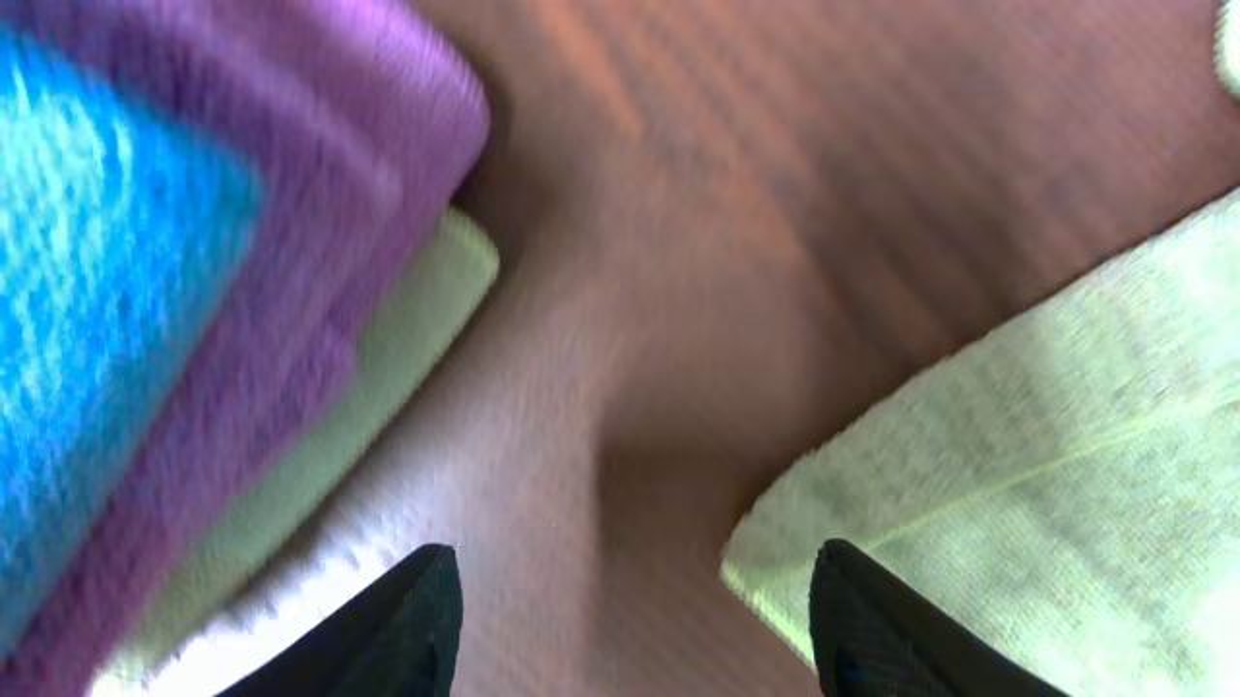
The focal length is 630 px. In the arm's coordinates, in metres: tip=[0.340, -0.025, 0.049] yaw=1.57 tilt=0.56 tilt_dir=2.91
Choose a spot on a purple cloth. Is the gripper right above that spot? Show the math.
Purple cloth: pixel (260, 84)
Going straight down, the gripper lands at: (586, 506)
Offset right in the picture ≈ -0.054 m
Offset up in the picture ≈ 0.073 m
Picture right, in the arm's axes = (cos(yaw), sin(yaw)) = (cos(1.57), sin(1.57)) = (0.001, 1.000)
Picture up, in the arm's axes = (-sin(yaw), cos(yaw)) = (-1.000, 0.001)
Move = offset right × picture right + offset up × picture up = -0.054 × (0.001, 1.000) + 0.073 × (-1.000, 0.001) = (-0.073, -0.054) m
New position = tip + move = (0.340, -0.025) + (-0.073, -0.054) = (0.267, -0.079) m
Distance to move = √((-0.073)² + (-0.054)²) = 0.091 m
Lined up (within 0.02 m)? 0.091 ≥ 0.02, so no
